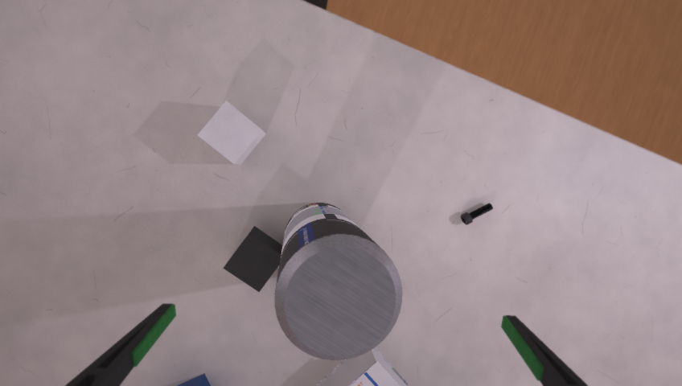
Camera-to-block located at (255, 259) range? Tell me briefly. I'd estimate 23.7 centimetres.
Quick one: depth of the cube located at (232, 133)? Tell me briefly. I'd estimate 22.9 centimetres.
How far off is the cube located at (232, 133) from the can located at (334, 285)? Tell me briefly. Roughly 13.7 centimetres in a straight line.
